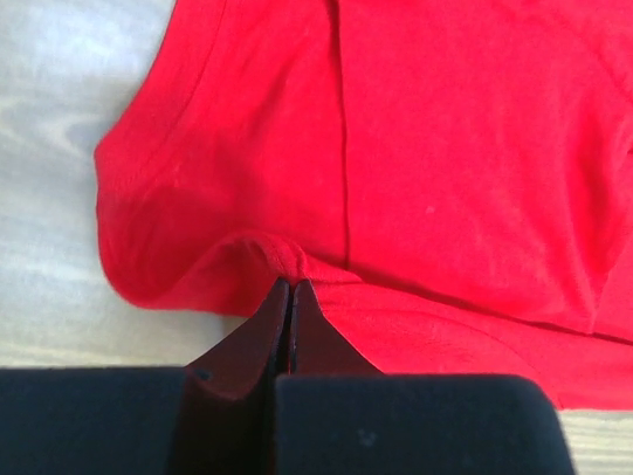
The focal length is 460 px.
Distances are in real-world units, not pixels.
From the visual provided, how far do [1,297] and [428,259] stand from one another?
18.9 centimetres

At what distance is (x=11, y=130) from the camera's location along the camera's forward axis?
16.5 cm

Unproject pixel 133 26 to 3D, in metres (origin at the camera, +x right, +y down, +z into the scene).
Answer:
(-0.068, -0.079, 0.168)

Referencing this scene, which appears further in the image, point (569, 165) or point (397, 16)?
point (569, 165)

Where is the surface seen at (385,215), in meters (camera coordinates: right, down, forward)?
(0.033, -0.010, 0.217)

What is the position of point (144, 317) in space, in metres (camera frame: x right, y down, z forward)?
(-0.076, 0.035, 0.200)

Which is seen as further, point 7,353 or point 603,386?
point 603,386

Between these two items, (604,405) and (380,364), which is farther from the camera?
(604,405)

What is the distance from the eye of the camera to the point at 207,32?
17.3 centimetres

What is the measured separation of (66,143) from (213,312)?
0.296 feet

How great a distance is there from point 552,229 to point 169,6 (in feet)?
0.703

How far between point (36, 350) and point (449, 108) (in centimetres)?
21.1

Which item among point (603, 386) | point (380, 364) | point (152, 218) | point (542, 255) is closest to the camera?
point (152, 218)

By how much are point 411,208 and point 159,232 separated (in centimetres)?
11.6

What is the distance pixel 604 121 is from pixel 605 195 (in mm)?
40

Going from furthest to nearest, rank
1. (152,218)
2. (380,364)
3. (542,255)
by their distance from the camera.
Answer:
1. (542,255)
2. (380,364)
3. (152,218)

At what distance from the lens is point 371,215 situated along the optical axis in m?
0.215

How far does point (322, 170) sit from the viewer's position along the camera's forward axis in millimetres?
204

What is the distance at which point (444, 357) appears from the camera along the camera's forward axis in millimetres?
241

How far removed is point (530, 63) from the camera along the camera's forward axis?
220mm

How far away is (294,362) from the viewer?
82 mm

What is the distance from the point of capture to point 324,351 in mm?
86

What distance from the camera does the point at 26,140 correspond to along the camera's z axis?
168mm
